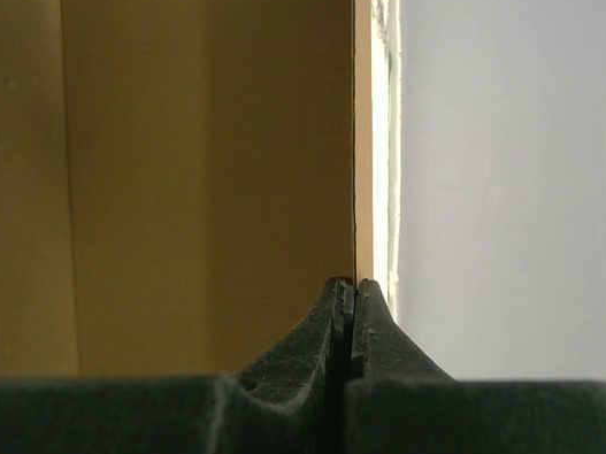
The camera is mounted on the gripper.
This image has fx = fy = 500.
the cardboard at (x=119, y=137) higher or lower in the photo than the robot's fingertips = higher
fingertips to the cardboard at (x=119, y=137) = 17 cm
